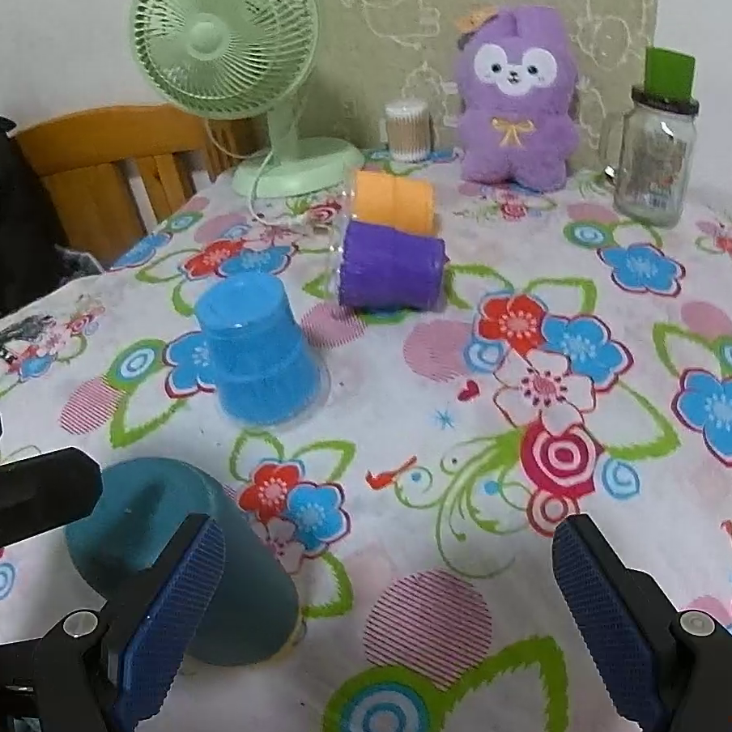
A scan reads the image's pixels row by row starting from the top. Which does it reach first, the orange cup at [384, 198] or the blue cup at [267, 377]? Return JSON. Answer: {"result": "the orange cup"}
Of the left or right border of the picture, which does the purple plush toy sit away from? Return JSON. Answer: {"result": "left"}
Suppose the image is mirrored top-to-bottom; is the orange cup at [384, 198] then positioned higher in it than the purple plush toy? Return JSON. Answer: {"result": "yes"}
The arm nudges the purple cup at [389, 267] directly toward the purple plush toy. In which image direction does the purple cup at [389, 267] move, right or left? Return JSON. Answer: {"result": "right"}
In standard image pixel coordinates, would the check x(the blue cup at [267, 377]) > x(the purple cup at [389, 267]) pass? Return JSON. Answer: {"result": "no"}
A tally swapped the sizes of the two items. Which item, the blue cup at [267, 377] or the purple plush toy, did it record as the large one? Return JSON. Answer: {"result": "the blue cup"}
